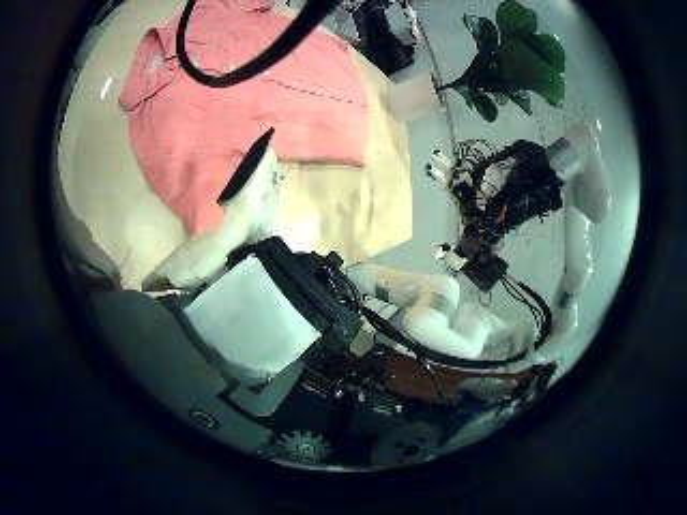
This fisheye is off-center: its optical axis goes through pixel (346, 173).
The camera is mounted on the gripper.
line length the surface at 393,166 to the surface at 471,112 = 0.80 m
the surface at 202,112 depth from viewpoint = 0.21 m
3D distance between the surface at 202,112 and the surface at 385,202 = 0.57 m
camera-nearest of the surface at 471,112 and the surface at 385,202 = the surface at 385,202
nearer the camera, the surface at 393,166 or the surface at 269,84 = the surface at 269,84
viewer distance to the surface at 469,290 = 0.75 m
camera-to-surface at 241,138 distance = 0.26 m
